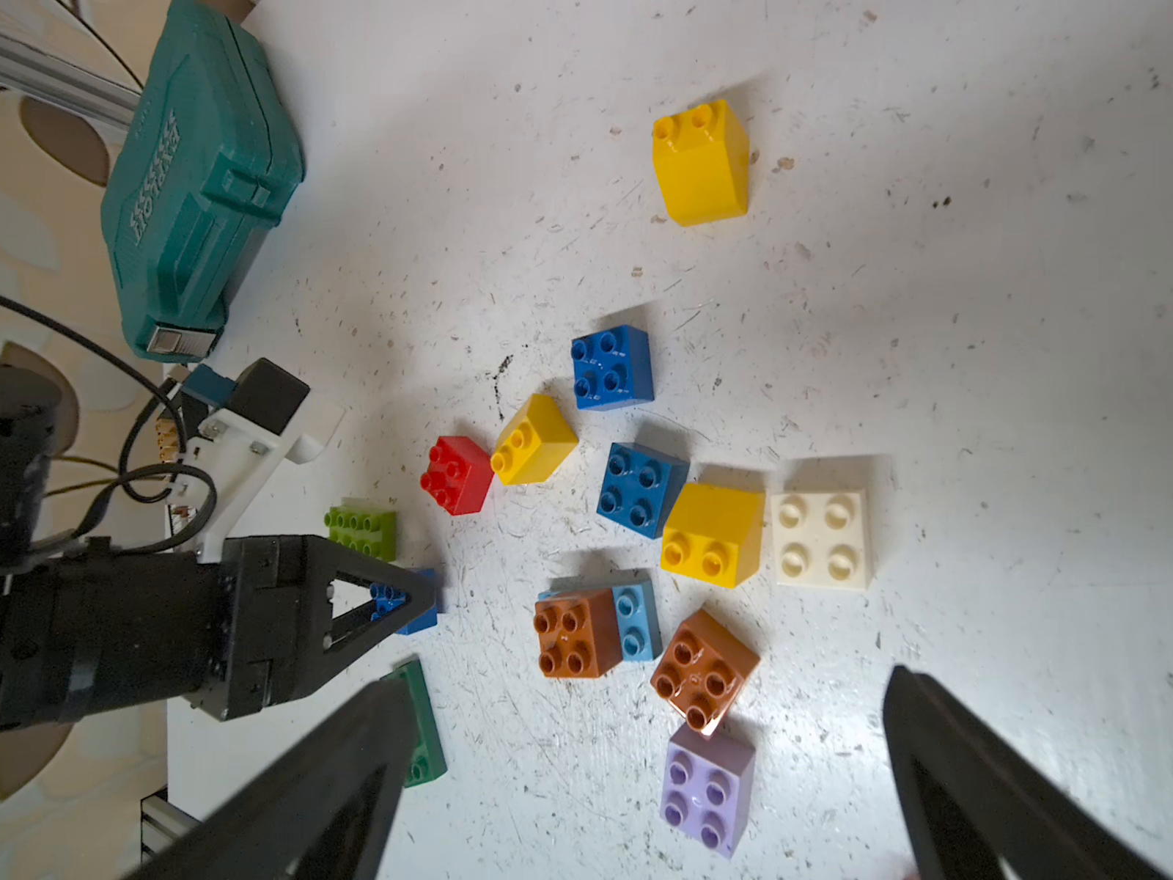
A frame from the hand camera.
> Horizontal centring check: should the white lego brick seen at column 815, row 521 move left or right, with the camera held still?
Left.
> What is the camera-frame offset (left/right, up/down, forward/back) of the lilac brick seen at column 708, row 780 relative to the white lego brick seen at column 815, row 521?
3.6 cm to the left, then 9.7 cm down, then 1.4 cm forward.
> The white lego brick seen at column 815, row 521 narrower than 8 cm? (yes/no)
Yes.
